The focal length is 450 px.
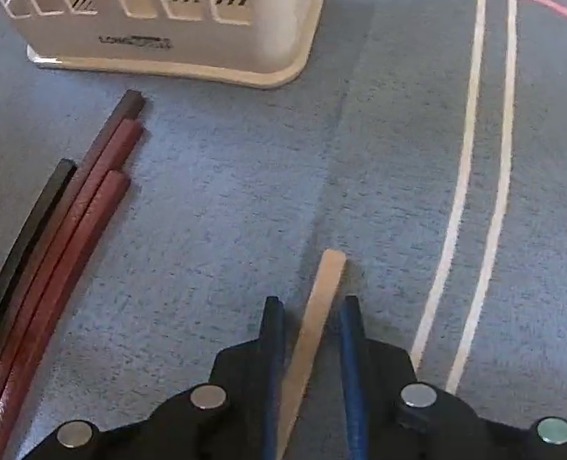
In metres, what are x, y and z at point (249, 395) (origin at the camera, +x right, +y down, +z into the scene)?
(-0.007, 0.033, 0.085)

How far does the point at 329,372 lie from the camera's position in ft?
0.408

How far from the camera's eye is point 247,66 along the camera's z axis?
159 mm

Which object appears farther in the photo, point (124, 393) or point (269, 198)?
point (269, 198)

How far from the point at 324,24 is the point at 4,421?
196 mm

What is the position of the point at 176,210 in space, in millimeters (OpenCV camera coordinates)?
(-36, -6, 146)

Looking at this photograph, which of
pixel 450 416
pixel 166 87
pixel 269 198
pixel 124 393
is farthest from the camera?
pixel 166 87

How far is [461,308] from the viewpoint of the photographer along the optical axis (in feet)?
0.411

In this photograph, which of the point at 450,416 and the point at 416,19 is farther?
the point at 416,19

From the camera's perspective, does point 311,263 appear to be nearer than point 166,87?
Yes

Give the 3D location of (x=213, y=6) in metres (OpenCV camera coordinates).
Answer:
(-0.024, -0.073, 0.132)

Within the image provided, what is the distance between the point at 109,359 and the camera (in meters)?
0.128

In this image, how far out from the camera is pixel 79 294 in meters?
0.137

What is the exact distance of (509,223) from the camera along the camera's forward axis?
0.130 meters

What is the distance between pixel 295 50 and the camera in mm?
160

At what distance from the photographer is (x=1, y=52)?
0.179m

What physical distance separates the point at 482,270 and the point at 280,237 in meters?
0.064

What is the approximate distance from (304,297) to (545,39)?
143 mm

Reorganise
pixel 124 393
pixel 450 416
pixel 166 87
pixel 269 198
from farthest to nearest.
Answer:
pixel 166 87 > pixel 269 198 > pixel 124 393 > pixel 450 416

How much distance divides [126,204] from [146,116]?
0.121ft

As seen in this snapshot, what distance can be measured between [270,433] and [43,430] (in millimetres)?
91

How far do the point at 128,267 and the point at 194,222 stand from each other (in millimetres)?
27

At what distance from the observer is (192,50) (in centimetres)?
15.7
